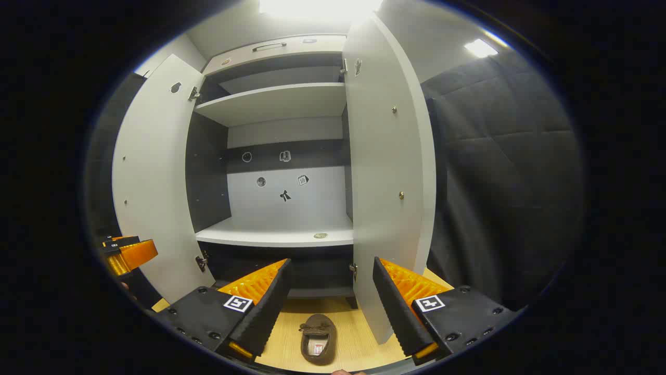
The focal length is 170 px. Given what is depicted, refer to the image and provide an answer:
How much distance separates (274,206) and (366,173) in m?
0.500

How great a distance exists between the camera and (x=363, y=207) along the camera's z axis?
0.282 meters

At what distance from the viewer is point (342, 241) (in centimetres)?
37.7

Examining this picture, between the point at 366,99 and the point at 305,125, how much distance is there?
0.462 m

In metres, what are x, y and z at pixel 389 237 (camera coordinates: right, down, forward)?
(0.064, 0.060, 0.175)

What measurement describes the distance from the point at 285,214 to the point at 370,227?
47.9 centimetres

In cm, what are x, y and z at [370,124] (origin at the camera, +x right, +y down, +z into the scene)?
(5.2, -10.9, 21.5)

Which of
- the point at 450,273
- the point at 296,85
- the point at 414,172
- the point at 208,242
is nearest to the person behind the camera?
the point at 414,172

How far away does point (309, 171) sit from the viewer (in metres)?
0.641

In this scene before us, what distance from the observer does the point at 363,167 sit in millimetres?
268

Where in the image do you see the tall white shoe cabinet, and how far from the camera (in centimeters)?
[276, 237], 40.4 centimeters

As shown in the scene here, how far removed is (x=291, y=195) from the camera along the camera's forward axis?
0.648 m

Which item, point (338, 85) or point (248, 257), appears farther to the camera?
point (248, 257)

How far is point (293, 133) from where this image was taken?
0.618m

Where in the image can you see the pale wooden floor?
(359, 333)

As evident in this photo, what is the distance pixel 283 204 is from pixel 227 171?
30.8 centimetres

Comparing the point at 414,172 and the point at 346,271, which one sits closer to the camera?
the point at 414,172

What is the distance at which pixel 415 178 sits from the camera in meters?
0.120

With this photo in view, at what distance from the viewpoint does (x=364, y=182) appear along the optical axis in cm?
26.6

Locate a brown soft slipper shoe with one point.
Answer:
(317, 339)
